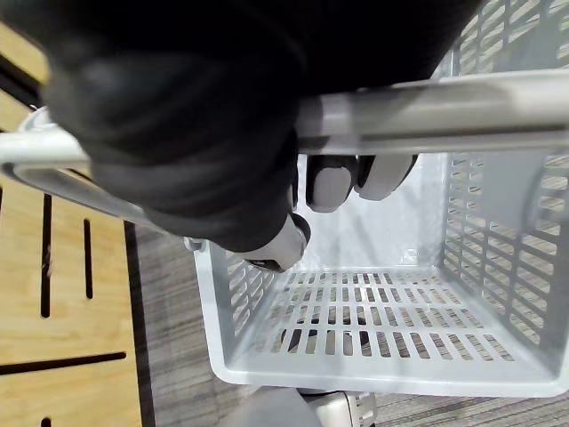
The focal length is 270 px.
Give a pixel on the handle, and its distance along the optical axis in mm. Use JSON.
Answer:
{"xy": [462, 112], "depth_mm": 56}

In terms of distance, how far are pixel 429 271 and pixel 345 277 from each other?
3.96 inches

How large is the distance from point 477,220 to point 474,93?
10.10 inches

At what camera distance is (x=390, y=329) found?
25.8 centimetres

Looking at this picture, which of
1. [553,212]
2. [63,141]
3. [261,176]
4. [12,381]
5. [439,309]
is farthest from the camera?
[12,381]

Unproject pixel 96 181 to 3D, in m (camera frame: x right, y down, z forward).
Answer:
(-0.043, -0.010, 0.063)

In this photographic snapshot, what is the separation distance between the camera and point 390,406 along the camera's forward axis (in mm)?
536

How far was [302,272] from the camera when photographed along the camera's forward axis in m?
0.366

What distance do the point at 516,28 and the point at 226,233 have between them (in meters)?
0.268

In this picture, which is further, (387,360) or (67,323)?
(67,323)

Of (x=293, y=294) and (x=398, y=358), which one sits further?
(x=293, y=294)

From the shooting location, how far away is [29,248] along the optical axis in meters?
0.579

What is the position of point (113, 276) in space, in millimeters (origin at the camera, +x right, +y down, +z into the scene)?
(-474, 151, 776)

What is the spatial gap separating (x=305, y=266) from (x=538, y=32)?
0.995 ft

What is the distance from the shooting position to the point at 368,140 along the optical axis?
63mm

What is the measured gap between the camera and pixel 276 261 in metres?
0.104

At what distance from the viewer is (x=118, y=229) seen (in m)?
0.871

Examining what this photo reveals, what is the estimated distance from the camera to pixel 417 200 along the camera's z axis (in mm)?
325
